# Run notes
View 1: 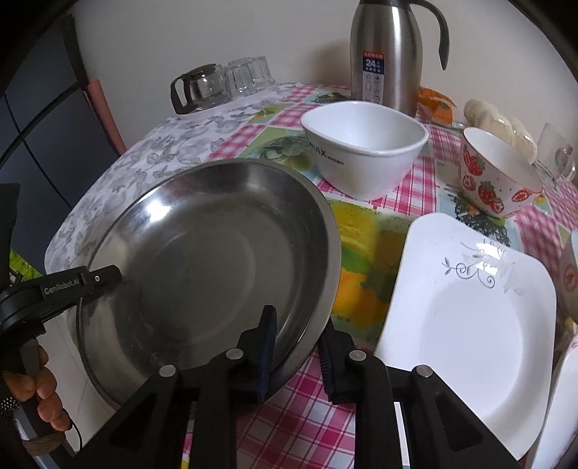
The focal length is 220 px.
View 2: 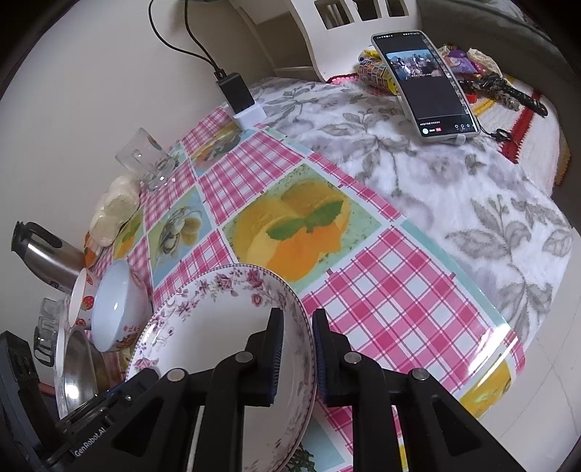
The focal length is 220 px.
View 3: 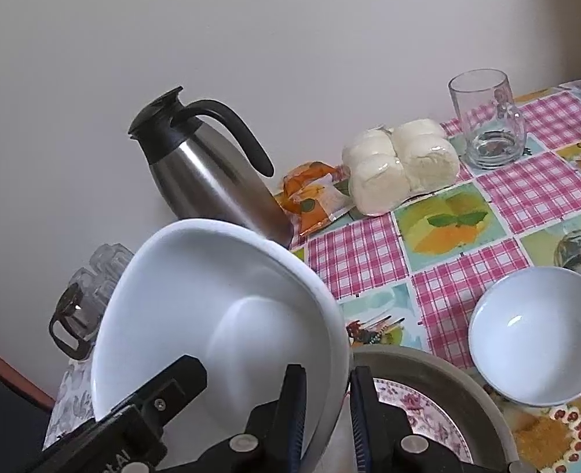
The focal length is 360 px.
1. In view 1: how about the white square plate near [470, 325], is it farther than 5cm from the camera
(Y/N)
Y
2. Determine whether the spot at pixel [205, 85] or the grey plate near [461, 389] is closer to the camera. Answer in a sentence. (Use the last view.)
Measured from the camera, the closer of the spot at pixel [205, 85] and the grey plate near [461, 389] is the grey plate near [461, 389].
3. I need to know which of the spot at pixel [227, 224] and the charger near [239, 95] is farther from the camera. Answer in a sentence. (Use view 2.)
Of the spot at pixel [227, 224] and the charger near [239, 95], the one sitting further away is the charger near [239, 95].
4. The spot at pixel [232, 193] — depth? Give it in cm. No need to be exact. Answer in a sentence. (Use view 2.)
From where the picture was taken, the spot at pixel [232, 193] is about 25cm away.
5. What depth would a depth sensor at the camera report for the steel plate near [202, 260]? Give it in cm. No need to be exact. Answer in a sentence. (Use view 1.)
Relative to the camera, the steel plate near [202, 260] sits at a depth of 18cm.
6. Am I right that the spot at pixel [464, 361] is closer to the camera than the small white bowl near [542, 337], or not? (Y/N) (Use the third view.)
N
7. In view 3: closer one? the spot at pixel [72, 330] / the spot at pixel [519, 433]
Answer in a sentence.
When the spot at pixel [72, 330] and the spot at pixel [519, 433] are compared by distance to the camera, the closer is the spot at pixel [519, 433].
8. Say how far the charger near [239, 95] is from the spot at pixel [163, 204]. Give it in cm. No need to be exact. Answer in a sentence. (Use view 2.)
The vector from the charger near [239, 95] to the spot at pixel [163, 204] has a length of 22cm.
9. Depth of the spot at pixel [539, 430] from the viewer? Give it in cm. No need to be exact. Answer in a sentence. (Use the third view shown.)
The camera is separated from the spot at pixel [539, 430] by 19cm.
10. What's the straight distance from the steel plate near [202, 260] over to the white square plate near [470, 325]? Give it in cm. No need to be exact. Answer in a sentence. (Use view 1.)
The distance from the steel plate near [202, 260] to the white square plate near [470, 325] is 22cm.
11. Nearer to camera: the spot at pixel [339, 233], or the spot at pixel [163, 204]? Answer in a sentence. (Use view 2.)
Checking the spot at pixel [339, 233] against the spot at pixel [163, 204], the one with less depth is the spot at pixel [339, 233].
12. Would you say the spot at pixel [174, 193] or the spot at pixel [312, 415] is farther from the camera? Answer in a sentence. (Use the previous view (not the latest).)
Of the pair the spot at pixel [174, 193] and the spot at pixel [312, 415], the one farther out is the spot at pixel [174, 193].
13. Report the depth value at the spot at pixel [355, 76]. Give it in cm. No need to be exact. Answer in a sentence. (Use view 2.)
The spot at pixel [355, 76] lies at roughly 30cm from the camera.
